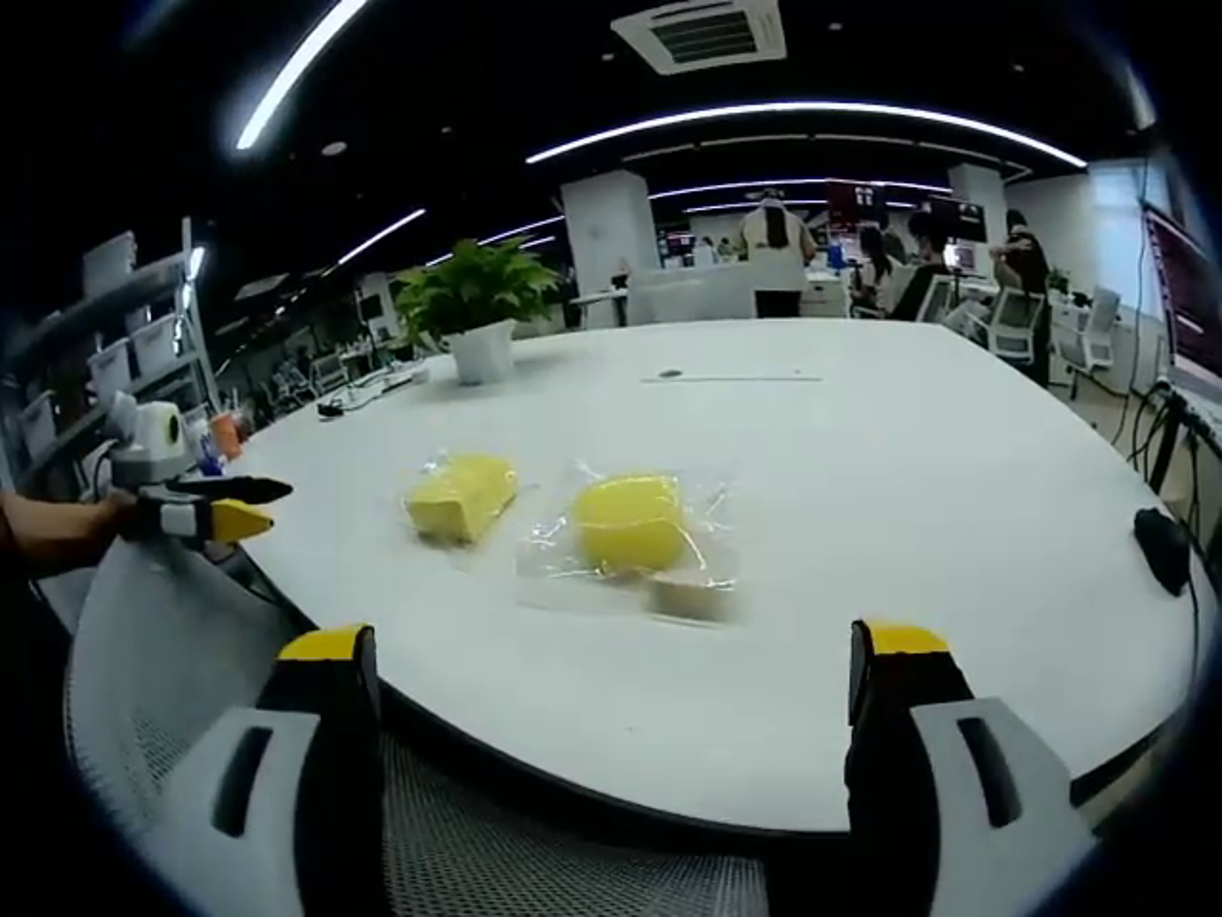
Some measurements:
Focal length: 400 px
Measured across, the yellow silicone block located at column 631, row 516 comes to 7 centimeters.
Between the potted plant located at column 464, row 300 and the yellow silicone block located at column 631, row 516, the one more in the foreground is the yellow silicone block.
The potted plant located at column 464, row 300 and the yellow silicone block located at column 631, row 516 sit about 67 centimeters from each other.
